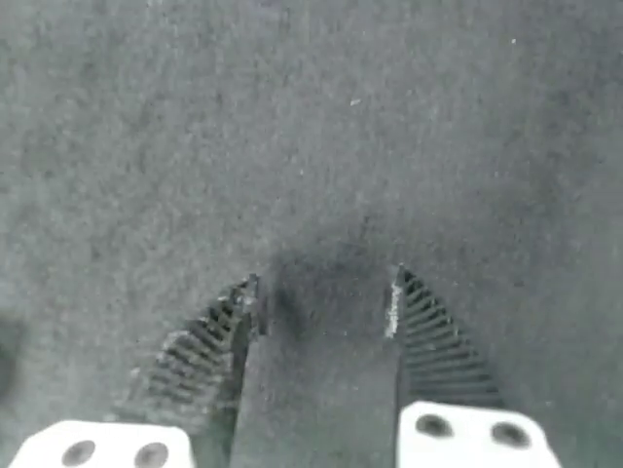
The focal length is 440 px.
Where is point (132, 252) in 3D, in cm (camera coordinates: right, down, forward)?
(-5.1, 0.7, 13.1)

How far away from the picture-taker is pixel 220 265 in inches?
5.23

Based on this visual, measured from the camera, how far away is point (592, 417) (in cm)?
14.3

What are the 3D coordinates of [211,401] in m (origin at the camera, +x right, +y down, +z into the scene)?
(-0.018, 0.033, 0.084)

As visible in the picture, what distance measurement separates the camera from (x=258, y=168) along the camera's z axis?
13.1cm

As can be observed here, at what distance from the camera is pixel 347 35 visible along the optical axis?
0.13 metres

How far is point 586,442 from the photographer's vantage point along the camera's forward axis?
0.472 feet

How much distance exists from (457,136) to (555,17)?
0.149 feet

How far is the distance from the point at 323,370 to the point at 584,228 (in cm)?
9.2

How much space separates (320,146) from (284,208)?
0.02 m

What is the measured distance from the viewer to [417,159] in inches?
5.23

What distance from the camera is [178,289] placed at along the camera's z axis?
13.3 centimetres

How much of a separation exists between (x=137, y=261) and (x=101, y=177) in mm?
26

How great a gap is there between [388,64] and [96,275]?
106 mm

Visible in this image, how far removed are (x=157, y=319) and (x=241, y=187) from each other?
1.86 inches

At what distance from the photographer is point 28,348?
133mm

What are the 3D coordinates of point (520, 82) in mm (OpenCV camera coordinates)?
(64, -43, 132)

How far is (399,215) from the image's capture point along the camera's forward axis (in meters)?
0.13
